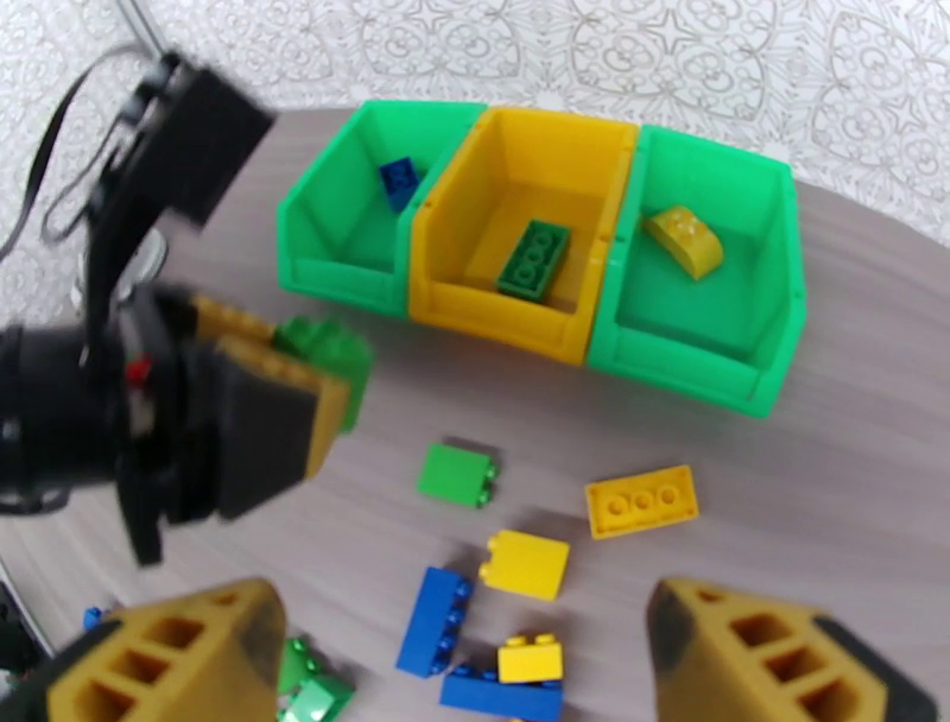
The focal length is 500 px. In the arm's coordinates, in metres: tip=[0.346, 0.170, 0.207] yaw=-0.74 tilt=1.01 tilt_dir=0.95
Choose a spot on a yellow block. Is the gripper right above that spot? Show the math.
Yellow block: pixel (628, 505)
Where the gripper would land: (542, 614)
Gap right in the picture ≈ 0.054 m
Gap up in the picture ≈ 0.060 m
Picture right, in the arm's axes = (cos(yaw), sin(yaw)) = (cos(-0.74), sin(-0.74)) = (0.738, -0.674)
Picture up, in the arm's axes = (-sin(yaw), cos(yaw)) = (0.674, 0.738)
Move = gap right × picture right + gap up × picture up = 0.054 × (0.738, -0.674) + 0.060 × (0.674, 0.738) = (0.080, 0.008) m
Goal = tip + move = (0.346, 0.170) + (0.080, 0.008) = (0.426, 0.178) m
Length of the move = √(0.080² + 0.008²) = 0.080 m
Lined up (within 0.02 m)? 0.080 ≥ 0.02, so no
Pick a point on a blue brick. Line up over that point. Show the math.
Blue brick: pixel (430, 640)
Where the gripper would land: (542, 614)
Gap right in the picture ≈ -0.057 m
Gap up in the picture ≈ -0.014 m
Picture right, in the arm's axes = (cos(yaw), sin(yaw)) = (cos(-0.74), sin(-0.74)) = (0.738, -0.674)
Picture up, in the arm's axes = (-sin(yaw), cos(yaw)) = (0.674, 0.738)
Move = gap right × picture right + gap up × picture up = -0.057 × (0.738, -0.674) + (-0.014) × (0.674, 0.738) = (-0.052, 0.028) m
Goal = tip + move = (0.346, 0.170) + (-0.052, 0.028) = (0.294, 0.198) m
Length of the move = √((-0.052)² + 0.028²) = 0.059 m
Already lined up (within 0.02 m)? 0.059 ≥ 0.02, so no
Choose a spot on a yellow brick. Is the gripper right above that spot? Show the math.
Yellow brick: pixel (523, 660)
Where the gripper would land: (542, 614)
Gap right in the picture ≈ -0.009 m
Gap up in the picture ≈ -0.026 m
Picture right, in the arm's axes = (cos(yaw), sin(yaw)) = (cos(-0.74), sin(-0.74)) = (0.738, -0.674)
Picture up, in the arm's axes = (-sin(yaw), cos(yaw)) = (0.674, 0.738)
Move = gap right × picture right + gap up × picture up = -0.009 × (0.738, -0.674) + (-0.026) × (0.674, 0.738) = (-0.024, -0.013) m
Goal = tip + move = (0.346, 0.170) + (-0.024, -0.013) = (0.322, 0.157) m
Length of the move = √((-0.024)² + (-0.013)²) = 0.027 m
Lined up (within 0.02 m)? 0.027 ≥ 0.02, so no
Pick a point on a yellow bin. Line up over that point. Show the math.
Yellow bin: pixel (526, 164)
Where the gripper would land: (542, 614)
Gap right in the picture ≈ 0.015 m (measured in the arm's xy plane; from this camera angle, the point appears left of the landing spot)
Gap up in the picture ≈ 0.333 m
Picture right, in the arm's axes = (cos(yaw), sin(yaw)) = (cos(-0.74), sin(-0.74)) = (0.738, -0.674)
Picture up, in the arm's axes = (-sin(yaw), cos(yaw)) = (0.674, 0.738)
Move = gap right × picture right + gap up × picture up = 0.015 × (0.738, -0.674) + 0.333 × (0.674, 0.738) = (0.236, 0.236) m
Goal = tip + move = (0.346, 0.170) + (0.236, 0.236) = (0.582, 0.406) m
Length of the move = √(0.236² + 0.236²) = 0.334 m
Already lined up (within 0.02 m)? 0.334 ≥ 0.02, so no
